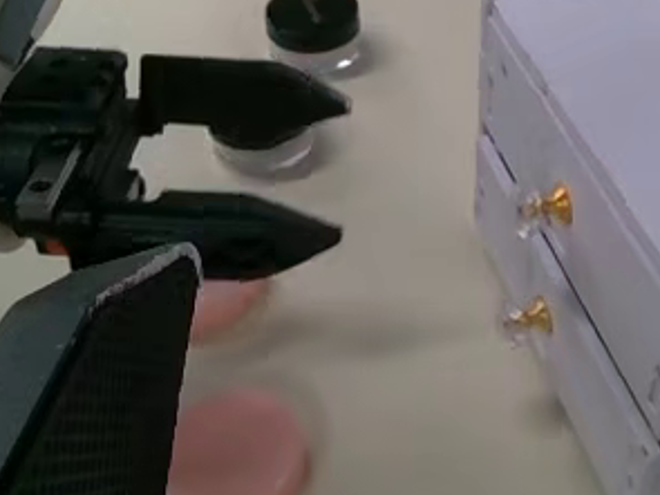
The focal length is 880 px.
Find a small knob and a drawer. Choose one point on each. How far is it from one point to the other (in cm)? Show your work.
Small knob: pixel (549, 207), depth ≈ 28.2 cm
Drawer: pixel (649, 332), depth ≈ 24.1 cm
Gap in the image plane ≈ 4.0 cm
Depth gap = 28.2 - 24.1 = 4.1 cm
Straight-line distance = sqrt(gap in the image plane^2 + depth gap^2) = sqrt(4.0^2 + 4.1^2) = 5.7 cm
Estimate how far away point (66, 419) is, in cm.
6.7
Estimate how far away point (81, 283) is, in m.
0.082
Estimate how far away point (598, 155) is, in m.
0.255
